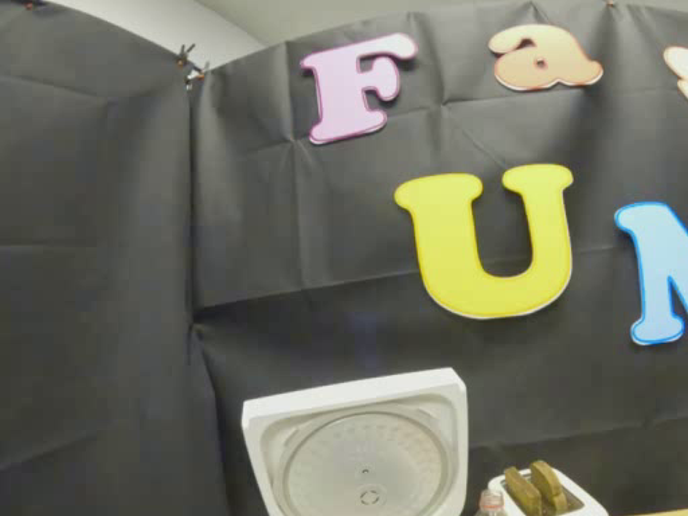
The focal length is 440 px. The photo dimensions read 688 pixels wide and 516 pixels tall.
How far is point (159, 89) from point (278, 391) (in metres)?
1.00

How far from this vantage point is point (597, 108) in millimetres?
749

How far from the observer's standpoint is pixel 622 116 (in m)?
0.72

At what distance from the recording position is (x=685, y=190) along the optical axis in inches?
26.01

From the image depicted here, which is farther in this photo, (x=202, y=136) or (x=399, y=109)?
(x=202, y=136)

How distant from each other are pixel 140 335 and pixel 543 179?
90.2cm

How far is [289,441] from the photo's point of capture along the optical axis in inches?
16.68

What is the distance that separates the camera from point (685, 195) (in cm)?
66.0

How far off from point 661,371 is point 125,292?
3.625 feet

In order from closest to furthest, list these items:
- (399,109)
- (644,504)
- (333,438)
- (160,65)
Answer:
(333,438) < (644,504) < (399,109) < (160,65)

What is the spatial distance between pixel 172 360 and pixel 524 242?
807 mm

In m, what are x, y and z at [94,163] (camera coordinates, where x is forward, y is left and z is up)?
(0.831, 0.552, 0.272)

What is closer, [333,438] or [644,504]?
[333,438]

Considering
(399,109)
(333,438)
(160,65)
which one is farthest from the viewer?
(160,65)

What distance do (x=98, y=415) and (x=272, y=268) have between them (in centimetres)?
52.2

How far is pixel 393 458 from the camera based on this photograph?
1.453 ft

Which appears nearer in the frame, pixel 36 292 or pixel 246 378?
pixel 36 292

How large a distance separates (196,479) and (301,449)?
0.58m

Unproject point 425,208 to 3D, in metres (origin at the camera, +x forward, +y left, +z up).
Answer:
(0.862, -0.162, 0.117)

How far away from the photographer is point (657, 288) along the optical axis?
654mm

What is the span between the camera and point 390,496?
17.59 inches

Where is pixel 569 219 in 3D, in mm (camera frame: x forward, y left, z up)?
(753, -429, 104)

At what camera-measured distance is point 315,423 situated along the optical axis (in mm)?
425
